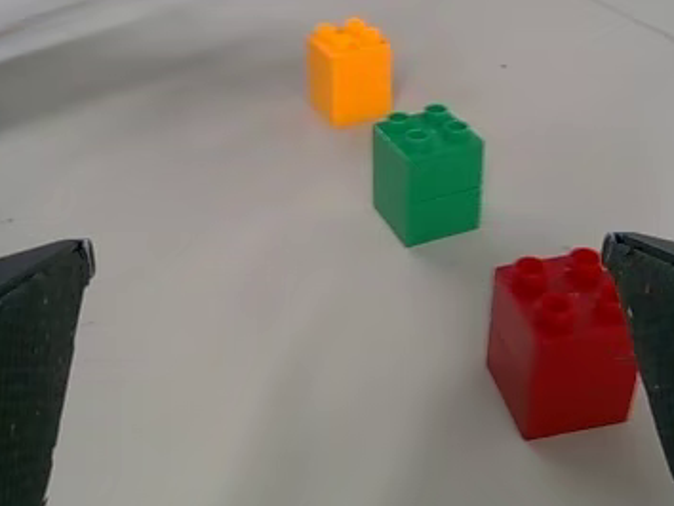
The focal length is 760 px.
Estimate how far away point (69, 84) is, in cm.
41.5
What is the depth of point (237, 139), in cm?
35.8
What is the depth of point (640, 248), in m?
0.096
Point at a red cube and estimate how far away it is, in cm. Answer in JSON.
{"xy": [560, 354], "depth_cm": 18.9}
